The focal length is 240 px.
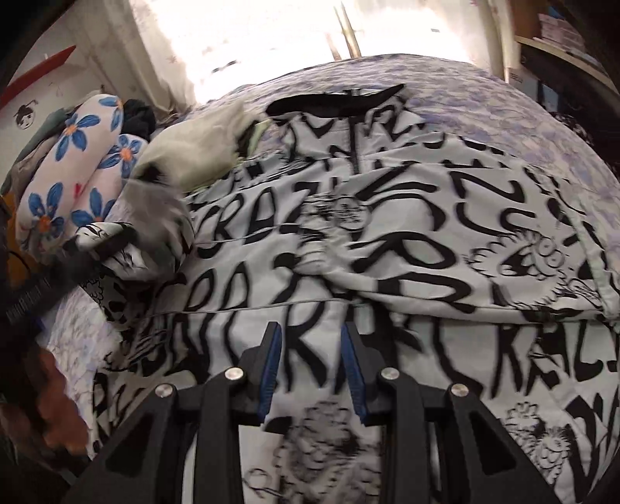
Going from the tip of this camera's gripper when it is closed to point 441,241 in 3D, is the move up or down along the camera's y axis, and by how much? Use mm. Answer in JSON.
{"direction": "up", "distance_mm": 60}

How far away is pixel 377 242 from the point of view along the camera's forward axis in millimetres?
210

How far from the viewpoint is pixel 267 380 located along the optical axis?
0.08m

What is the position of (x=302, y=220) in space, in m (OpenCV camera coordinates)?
(-0.010, -0.052, 0.264)

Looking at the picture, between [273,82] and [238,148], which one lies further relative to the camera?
[273,82]

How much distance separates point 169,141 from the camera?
415 millimetres

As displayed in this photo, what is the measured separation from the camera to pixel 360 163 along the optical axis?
0.30 meters

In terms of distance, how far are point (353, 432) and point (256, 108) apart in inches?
30.64

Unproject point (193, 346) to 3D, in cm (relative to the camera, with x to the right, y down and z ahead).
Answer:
(-11.4, 7.7, 20.2)

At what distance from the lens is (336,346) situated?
0.16 meters

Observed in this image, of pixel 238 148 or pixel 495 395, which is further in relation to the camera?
pixel 238 148

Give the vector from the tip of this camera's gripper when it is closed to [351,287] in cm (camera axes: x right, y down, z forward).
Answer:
(3.1, -2.0, 6.0)

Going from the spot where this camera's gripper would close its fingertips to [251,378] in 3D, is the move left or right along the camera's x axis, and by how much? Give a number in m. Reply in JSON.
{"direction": "left", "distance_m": 0.023}

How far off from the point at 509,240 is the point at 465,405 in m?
0.21

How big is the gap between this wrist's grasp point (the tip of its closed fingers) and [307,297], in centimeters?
7.6

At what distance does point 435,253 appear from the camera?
19.3cm

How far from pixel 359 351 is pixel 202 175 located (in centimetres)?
40.4

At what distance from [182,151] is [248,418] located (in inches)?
19.32

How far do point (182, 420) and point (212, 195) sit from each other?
361 mm

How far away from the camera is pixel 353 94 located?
17.69 inches

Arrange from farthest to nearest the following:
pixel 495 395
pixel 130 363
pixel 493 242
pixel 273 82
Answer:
pixel 273 82, pixel 130 363, pixel 493 242, pixel 495 395

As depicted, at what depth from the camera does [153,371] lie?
0.666ft

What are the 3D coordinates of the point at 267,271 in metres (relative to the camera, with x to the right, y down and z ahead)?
(-0.044, 0.004, 0.237)

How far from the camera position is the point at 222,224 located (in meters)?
0.29

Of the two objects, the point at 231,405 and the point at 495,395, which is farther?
the point at 495,395

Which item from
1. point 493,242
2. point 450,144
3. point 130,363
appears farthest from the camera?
point 450,144

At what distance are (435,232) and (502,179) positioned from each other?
0.15m
